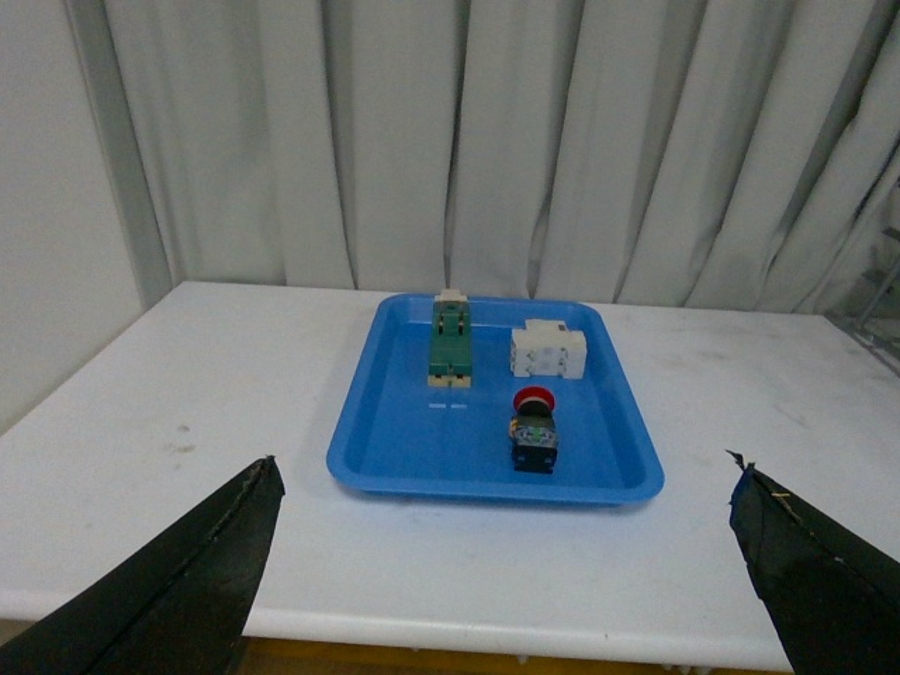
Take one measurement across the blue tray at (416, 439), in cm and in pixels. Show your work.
Real size ≈ 25.5 cm
Edge pixels: (349, 392), (636, 406)
Apparent size = √((636 - 349)² + (406 - 392)²) = 287 px
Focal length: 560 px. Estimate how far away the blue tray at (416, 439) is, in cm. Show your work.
Distance = focal length × real size / apparent size = 560 × 25.5 / 287 = 49.8 cm
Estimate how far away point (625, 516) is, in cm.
43.6
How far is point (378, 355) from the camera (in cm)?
56.9
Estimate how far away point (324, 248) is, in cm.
70.9
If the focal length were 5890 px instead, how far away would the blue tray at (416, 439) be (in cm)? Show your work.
Distance = focal length × real size / apparent size = 5890 × 25.5 / 287 = 523.3 cm
